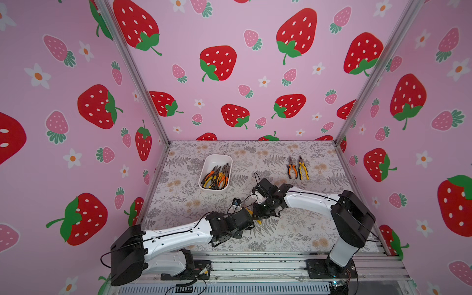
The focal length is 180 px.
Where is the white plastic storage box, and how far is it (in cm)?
(211, 161), 107.9 cm
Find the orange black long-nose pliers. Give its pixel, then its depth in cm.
(291, 165), 109.4 cm
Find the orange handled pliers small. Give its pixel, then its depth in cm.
(225, 177), 101.0 cm
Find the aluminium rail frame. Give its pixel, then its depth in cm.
(270, 273), 74.6 cm
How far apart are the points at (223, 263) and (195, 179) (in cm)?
46.8
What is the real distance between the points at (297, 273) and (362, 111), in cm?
93.4
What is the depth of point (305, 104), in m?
1.059
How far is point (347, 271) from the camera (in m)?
0.739
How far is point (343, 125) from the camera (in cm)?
116.2
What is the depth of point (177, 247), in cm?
47.6
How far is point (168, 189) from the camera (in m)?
1.003
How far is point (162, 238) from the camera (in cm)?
45.6
